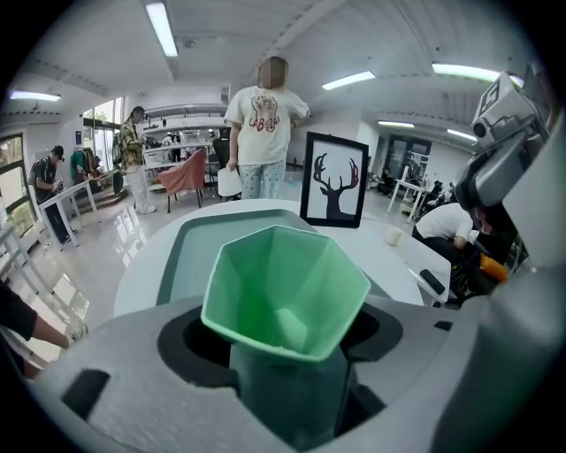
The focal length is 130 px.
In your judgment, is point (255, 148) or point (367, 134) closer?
point (255, 148)

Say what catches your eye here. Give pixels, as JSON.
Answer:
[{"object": "cup", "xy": [284, 291]}]

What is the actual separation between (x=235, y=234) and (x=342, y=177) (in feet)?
0.851

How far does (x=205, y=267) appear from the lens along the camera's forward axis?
6.53 inches

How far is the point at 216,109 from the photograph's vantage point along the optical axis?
2254 millimetres

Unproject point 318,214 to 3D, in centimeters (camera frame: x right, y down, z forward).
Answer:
(8.1, -2.5, 29.7)

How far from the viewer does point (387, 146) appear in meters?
3.979

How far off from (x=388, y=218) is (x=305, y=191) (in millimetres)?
2906

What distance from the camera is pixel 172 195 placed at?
2.202m

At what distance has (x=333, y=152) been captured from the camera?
264 millimetres

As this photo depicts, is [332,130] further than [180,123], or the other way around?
[332,130]

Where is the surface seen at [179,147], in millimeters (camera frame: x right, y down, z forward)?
(-2211, -1668, 2163)

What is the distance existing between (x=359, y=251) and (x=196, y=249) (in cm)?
28.6

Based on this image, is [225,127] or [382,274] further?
[225,127]

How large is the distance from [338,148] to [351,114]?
4.952 metres

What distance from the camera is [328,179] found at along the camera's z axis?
27.9cm

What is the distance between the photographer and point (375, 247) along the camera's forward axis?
243mm

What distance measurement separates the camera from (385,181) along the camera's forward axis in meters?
3.778
